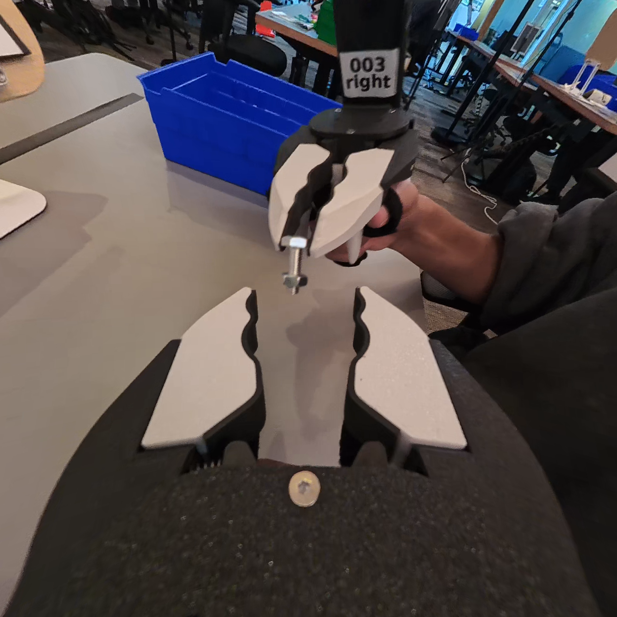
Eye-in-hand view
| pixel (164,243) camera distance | 318 mm |
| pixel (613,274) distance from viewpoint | 266 mm |
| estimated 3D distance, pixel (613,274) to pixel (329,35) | 1654 mm |
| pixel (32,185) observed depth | 316 mm |
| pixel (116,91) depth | 499 mm |
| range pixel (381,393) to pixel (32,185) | 466 mm |
